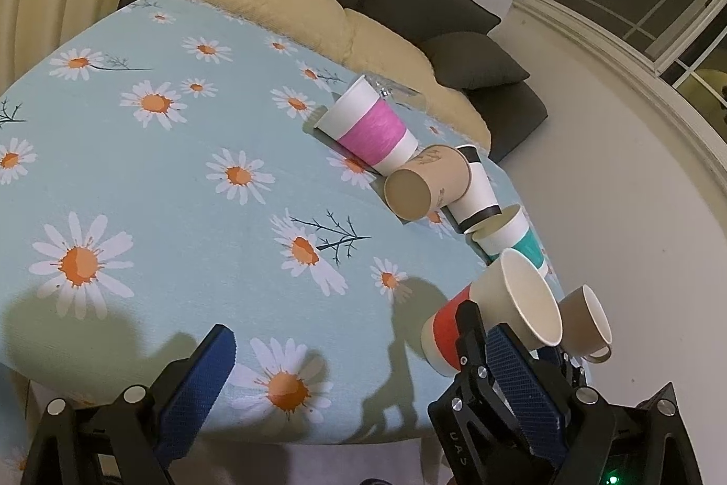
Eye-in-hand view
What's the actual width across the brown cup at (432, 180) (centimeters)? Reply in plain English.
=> From the image, the width of the brown cup at (432, 180) is estimated at 5.4 centimeters.
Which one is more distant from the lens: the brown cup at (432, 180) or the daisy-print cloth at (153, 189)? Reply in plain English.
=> Of the brown cup at (432, 180) and the daisy-print cloth at (153, 189), the more distant from the viewpoint is the brown cup.
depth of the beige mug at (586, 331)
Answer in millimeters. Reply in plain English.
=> The z-distance from the camera to the beige mug at (586, 331) is 344 millimeters.
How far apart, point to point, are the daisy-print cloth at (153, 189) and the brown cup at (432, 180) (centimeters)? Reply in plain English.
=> The 3D distance between the daisy-print cloth at (153, 189) and the brown cup at (432, 180) comes to 23.0 centimeters.
